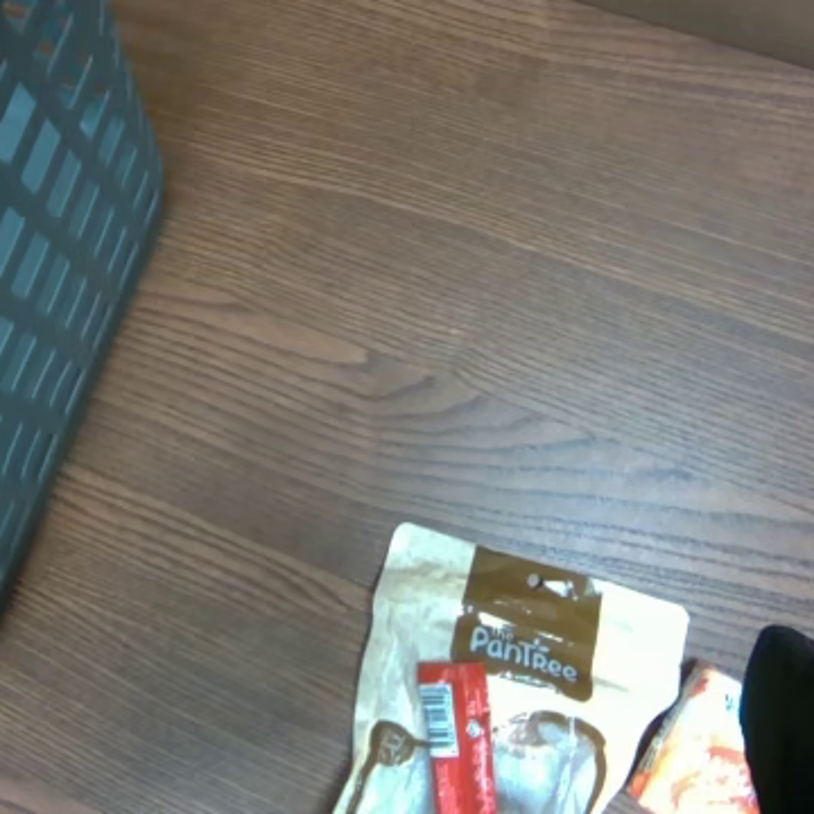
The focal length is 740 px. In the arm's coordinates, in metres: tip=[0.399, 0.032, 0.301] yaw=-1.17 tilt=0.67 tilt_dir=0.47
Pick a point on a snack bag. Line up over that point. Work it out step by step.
Snack bag: pixel (573, 641)
Where the gripper would land: (370, 590)
Gap right in the image ≈ 0.103 m
Gap up in the image ≈ -0.024 m
Image right, in the arm's axes = (cos(yaw), sin(yaw)) = (cos(-1.17), sin(-1.17)) = (0.390, -0.921)
Image up, in the arm's axes = (-sin(yaw), cos(yaw)) = (0.921, 0.390)
Move = gap right × image right + gap up × image up = 0.103 × (0.390, -0.921) + (-0.024) × (0.921, 0.390) = (0.018, -0.104) m
Goal = tip + move = (0.399, 0.032) + (0.018, -0.104) = (0.417, -0.072) m
Length of the move = √(0.018² + (-0.104)²) = 0.106 m
Lined up to begin with (within 0.02 m)? 0.106 ≥ 0.02, so no
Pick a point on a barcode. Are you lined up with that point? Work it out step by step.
Barcode: pixel (437, 697)
Where the gripper would land: (370, 590)
Gap right in the image ≈ 0.033 m
Gap up in the image ≈ -0.050 m
Image right, in the arm's axes = (cos(yaw), sin(yaw)) = (cos(-1.17), sin(-1.17)) = (0.390, -0.921)
Image up, in the arm's axes = (-sin(yaw), cos(yaw)) = (0.921, 0.390)
Move = gap right × image right + gap up × image up = 0.033 × (0.390, -0.921) + (-0.050) × (0.921, 0.390) = (-0.033, -0.050) m
Goal = tip + move = (0.399, 0.032) + (-0.033, -0.050) = (0.366, -0.018) m
Length of the move = √((-0.033)² + (-0.050)²) = 0.060 m
Lined up (within 0.02 m)? 0.060 ≥ 0.02, so no
